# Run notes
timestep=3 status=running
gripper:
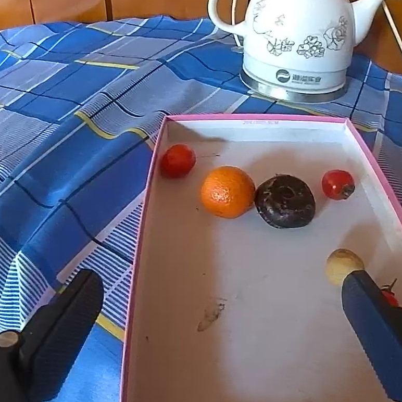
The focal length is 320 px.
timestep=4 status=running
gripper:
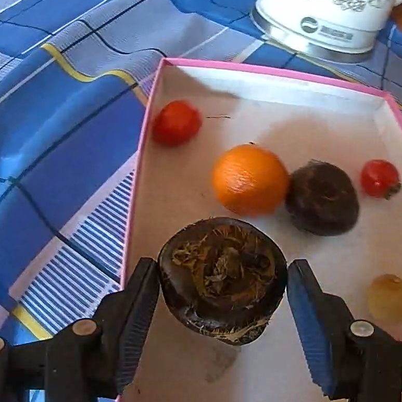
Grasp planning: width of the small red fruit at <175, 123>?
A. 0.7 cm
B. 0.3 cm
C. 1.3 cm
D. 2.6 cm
D. 2.6 cm
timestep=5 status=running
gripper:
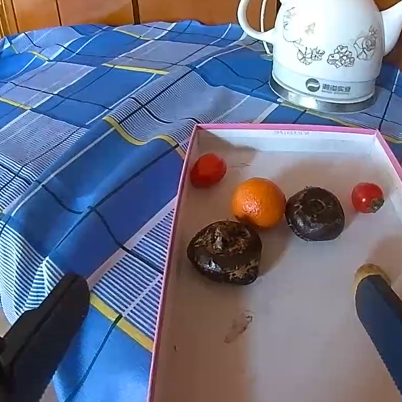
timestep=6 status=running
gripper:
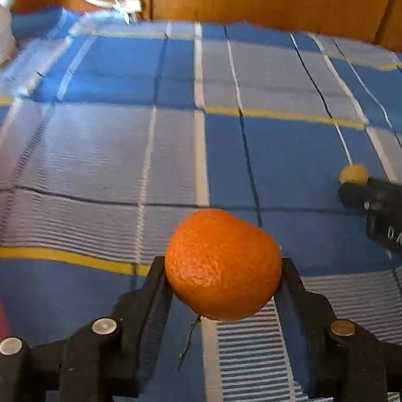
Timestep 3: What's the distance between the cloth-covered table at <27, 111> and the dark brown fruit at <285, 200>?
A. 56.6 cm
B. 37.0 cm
B. 37.0 cm
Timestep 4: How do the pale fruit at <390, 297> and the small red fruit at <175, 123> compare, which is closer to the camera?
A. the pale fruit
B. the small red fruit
A. the pale fruit
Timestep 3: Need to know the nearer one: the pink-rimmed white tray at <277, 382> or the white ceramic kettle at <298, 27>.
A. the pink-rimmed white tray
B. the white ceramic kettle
A. the pink-rimmed white tray
